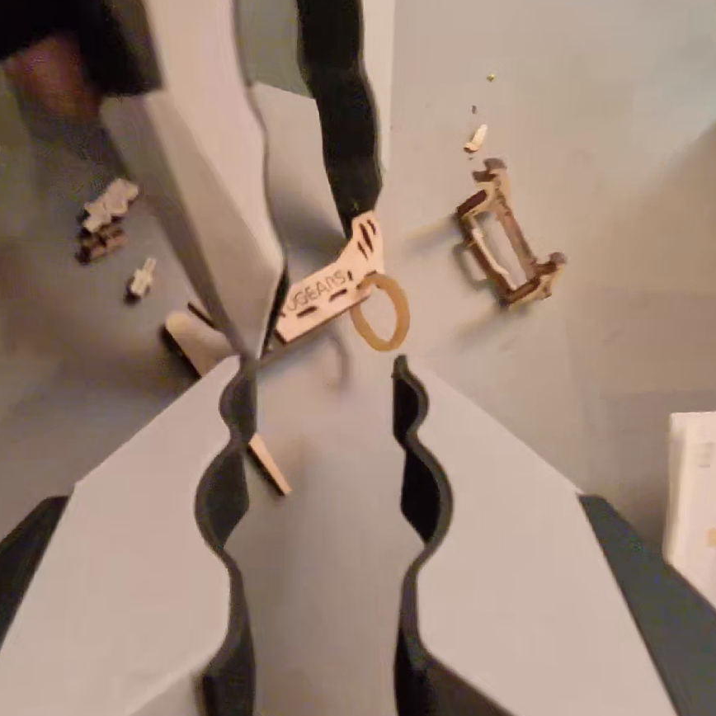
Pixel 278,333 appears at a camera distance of 17 cm.
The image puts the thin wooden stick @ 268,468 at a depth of 16 cm.
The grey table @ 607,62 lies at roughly 28 cm from the camera.
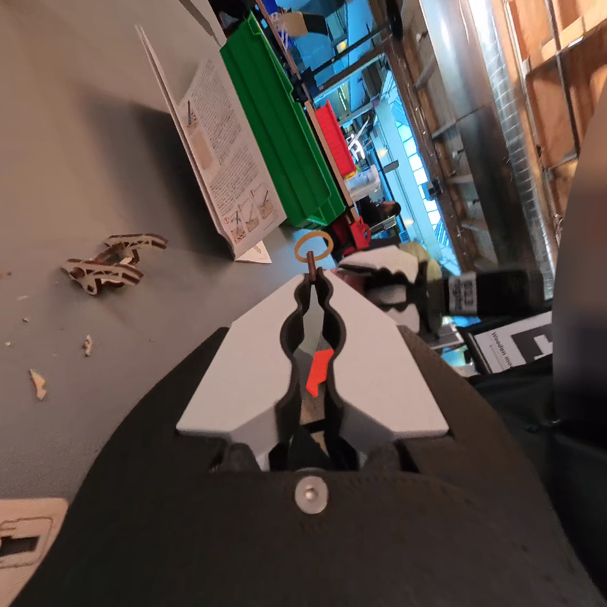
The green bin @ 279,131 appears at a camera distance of 42 cm.
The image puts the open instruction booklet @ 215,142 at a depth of 26 cm.
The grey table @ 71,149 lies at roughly 17 cm from the camera.
